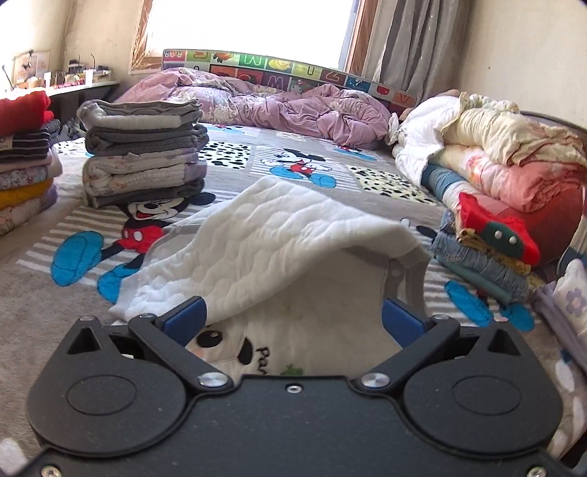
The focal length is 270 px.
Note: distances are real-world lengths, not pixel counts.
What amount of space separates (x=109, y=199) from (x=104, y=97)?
162.9 cm

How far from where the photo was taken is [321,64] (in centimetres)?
158.3

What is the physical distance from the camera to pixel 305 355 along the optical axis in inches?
8.31

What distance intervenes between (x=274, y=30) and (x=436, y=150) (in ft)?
4.392

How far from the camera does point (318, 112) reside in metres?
1.391

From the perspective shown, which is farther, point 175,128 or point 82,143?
point 82,143

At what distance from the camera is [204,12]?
126.5cm

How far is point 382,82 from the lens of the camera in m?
1.525

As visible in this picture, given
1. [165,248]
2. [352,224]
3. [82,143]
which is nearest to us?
[352,224]

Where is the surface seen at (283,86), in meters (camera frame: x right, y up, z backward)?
(-0.075, 0.930, -1.521)

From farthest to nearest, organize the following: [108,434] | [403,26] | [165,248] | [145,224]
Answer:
[403,26], [145,224], [165,248], [108,434]

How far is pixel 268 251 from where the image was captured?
21.1 centimetres

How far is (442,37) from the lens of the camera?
1.279m

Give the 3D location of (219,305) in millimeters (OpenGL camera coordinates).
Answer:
(-65, -60, -226)

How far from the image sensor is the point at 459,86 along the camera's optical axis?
1.467 meters

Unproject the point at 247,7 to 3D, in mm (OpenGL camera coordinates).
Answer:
(-312, 1489, -1294)

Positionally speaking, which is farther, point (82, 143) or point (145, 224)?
point (82, 143)

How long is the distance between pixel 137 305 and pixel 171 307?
0.114ft

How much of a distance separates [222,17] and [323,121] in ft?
3.372

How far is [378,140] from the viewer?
52.76 inches

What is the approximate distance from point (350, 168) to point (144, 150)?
68.5 centimetres

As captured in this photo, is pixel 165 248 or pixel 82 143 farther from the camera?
pixel 82 143

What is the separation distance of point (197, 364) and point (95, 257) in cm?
32.9
